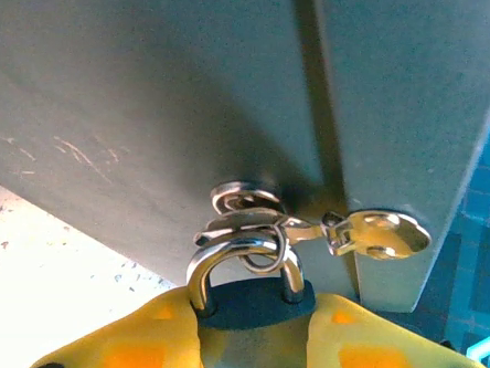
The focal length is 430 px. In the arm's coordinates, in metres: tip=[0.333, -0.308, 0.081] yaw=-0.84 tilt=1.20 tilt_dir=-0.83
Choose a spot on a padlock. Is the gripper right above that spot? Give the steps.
Padlock: pixel (253, 321)
Where the gripper would land: (21, 245)
Error right in the picture ≈ -0.011 m (measured in the arm's xy plane; from this camera angle, the point appears right of the landing spot)
Error up in the picture ≈ 0.011 m (measured in the arm's xy plane; from this camera angle, the point appears below the landing spot)
Picture right, in the arm's axes = (cos(yaw), sin(yaw)) = (cos(-0.84), sin(-0.84)) = (0.667, -0.745)
Picture up, in the arm's axes = (-sin(yaw), cos(yaw)) = (0.745, 0.667)
Move = error right × picture right + error up × picture up = -0.011 × (0.667, -0.745) + 0.011 × (0.745, 0.667) = (0.001, 0.016) m
New position = tip + move = (0.333, -0.308) + (0.001, 0.016) = (0.334, -0.292) m
Length of the move = √(0.001² + 0.016²) = 0.016 m
Lined up (within 0.02 m)? 0.016 < 0.02, so yes
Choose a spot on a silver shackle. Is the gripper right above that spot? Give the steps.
Silver shackle: pixel (245, 243)
Where the gripper would land: (21, 245)
Error right in the picture ≈ -0.007 m (measured in the arm's xy plane; from this camera angle, the point appears right of the landing spot)
Error up in the picture ≈ 0.025 m
Picture right, in the arm's axes = (cos(yaw), sin(yaw)) = (cos(-0.84), sin(-0.84)) = (0.667, -0.745)
Picture up, in the arm's axes = (-sin(yaw), cos(yaw)) = (0.745, 0.667)
Move = error right × picture right + error up × picture up = -0.007 × (0.667, -0.745) + 0.025 × (0.745, 0.667) = (0.014, 0.022) m
New position = tip + move = (0.333, -0.308) + (0.014, 0.022) = (0.347, -0.286) m
Length of the move = √(0.014² + 0.022²) = 0.026 m
Lined up (within 0.02 m)? 0.026 ≥ 0.02, so no
